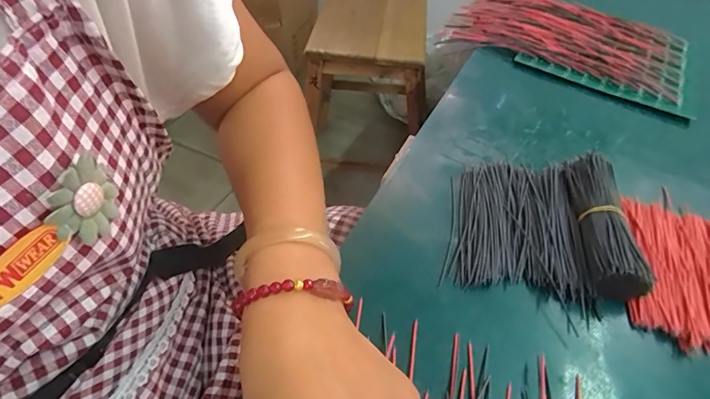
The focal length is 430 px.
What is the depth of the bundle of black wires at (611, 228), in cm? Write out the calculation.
Edges: (577, 157), (631, 299)
Actual size: about 11.6 cm
Size in the image = sqrt((631 - 577)^2 + (299 - 157)^2) = 152 px
Depth = focal length * actual size / size in the image = 430 * 11.6 / 152 = 32.8 cm
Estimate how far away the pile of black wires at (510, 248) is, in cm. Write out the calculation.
Edges: (451, 180), (599, 317)
Actual size: about 15.9 cm
Size in the image = sqrt((599 - 451)^2 + (317 - 180)^2) = 202 px
Depth = focal length * actual size / size in the image = 430 * 15.9 / 202 = 33.8 cm
